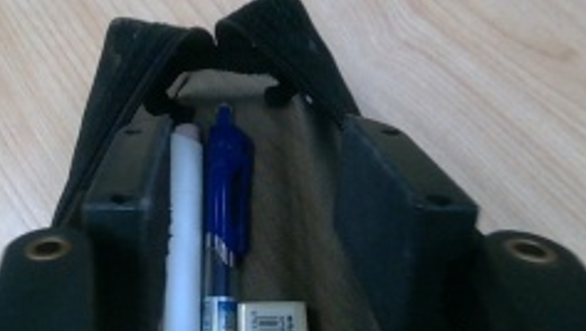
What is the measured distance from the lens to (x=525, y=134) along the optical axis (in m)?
0.219

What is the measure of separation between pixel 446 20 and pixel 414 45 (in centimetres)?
1.9

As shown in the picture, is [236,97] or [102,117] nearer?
[102,117]

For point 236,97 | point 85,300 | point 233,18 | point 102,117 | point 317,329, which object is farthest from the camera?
point 236,97

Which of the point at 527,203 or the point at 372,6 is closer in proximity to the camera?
the point at 527,203

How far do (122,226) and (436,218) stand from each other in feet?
0.139

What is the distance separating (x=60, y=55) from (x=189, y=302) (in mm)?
129

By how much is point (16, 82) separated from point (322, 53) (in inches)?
5.77

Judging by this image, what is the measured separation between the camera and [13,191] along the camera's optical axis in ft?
0.674

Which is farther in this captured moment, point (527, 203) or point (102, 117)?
point (527, 203)

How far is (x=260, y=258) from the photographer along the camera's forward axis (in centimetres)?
19.8

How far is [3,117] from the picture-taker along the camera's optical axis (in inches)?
8.56

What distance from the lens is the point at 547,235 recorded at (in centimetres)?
20.4

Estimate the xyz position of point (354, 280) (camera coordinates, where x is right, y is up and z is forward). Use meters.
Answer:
(0.021, -0.040, 0.197)

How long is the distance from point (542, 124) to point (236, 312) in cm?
13.5

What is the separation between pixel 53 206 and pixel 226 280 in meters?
0.078

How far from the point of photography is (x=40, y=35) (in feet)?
0.766

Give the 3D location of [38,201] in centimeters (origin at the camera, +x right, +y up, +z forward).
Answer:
(-10.2, -1.5, 20.4)

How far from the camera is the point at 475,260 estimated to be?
76 millimetres

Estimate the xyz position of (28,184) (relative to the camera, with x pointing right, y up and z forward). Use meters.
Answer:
(-0.108, -0.008, 0.207)

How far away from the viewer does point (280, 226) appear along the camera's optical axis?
0.203 m

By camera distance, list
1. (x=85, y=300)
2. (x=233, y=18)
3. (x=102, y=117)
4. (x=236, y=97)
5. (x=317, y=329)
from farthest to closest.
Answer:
(x=236, y=97) → (x=317, y=329) → (x=233, y=18) → (x=102, y=117) → (x=85, y=300)

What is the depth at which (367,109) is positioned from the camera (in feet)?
0.726
